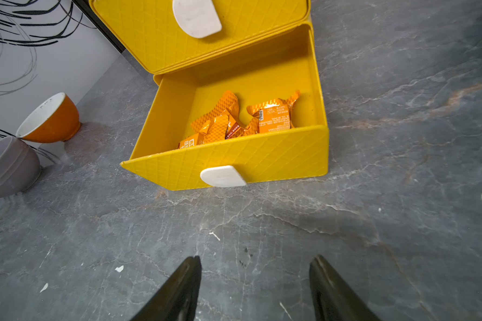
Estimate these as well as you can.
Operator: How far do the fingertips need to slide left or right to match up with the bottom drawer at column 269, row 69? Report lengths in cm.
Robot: Right 1.9 centimeters.
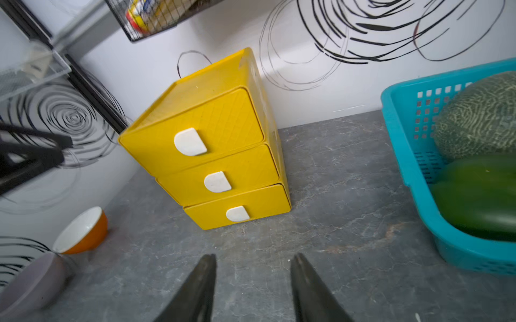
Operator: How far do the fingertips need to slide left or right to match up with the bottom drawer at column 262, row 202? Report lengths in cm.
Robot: Right 1.4 centimeters.
